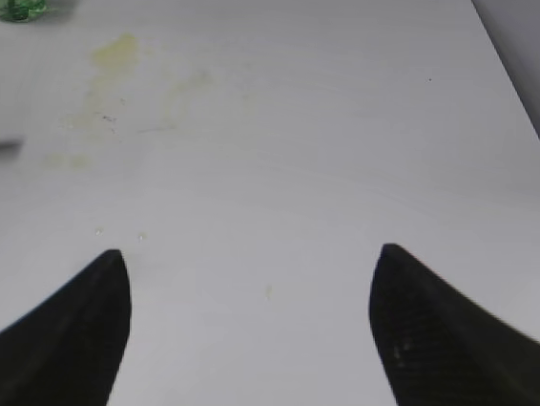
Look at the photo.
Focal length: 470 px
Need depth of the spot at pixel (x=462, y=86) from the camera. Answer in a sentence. Measured from the camera, the spot at pixel (x=462, y=86) is 47.8cm away.
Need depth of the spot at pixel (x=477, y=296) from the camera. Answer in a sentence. Measured from the camera, the spot at pixel (x=477, y=296) is 34.5cm away.
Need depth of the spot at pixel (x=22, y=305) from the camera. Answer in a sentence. Measured from the camera, the spot at pixel (x=22, y=305) is 32.2cm away.
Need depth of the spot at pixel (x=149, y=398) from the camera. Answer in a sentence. Measured from the camera, the spot at pixel (x=149, y=398) is 29.2cm away.
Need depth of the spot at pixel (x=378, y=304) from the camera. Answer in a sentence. Measured from the camera, the spot at pixel (x=378, y=304) is 11.8cm away.
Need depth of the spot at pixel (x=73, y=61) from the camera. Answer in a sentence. Measured from the camera, the spot at pixel (x=73, y=61) is 47.7cm away.
